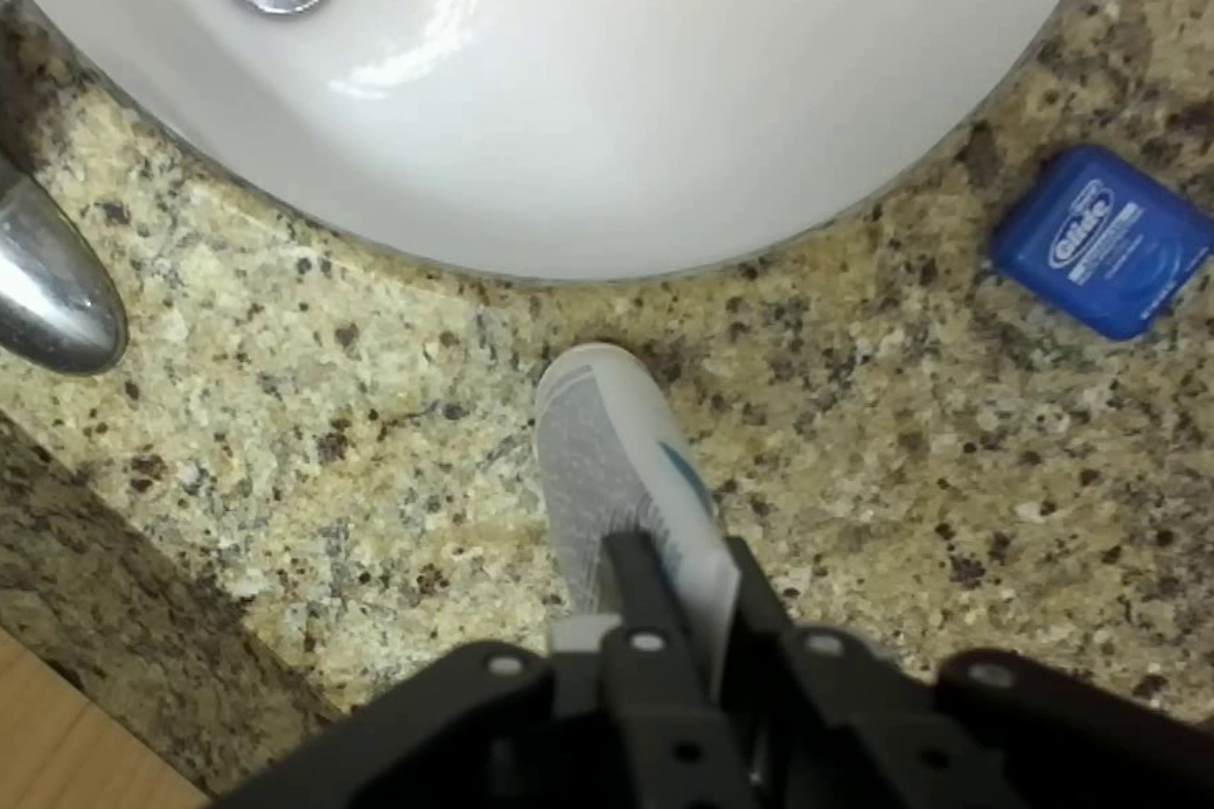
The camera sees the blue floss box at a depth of 28.4 centimetres.
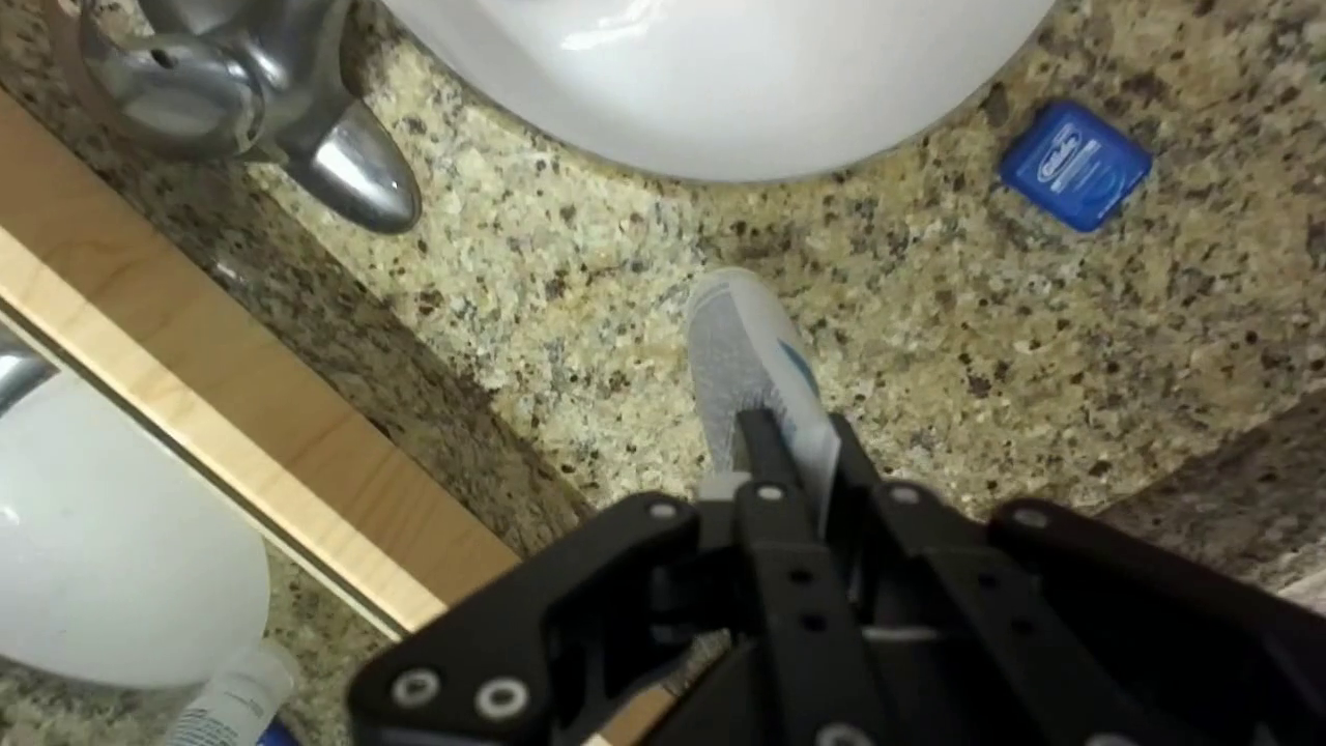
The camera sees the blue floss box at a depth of 32.4 centimetres.
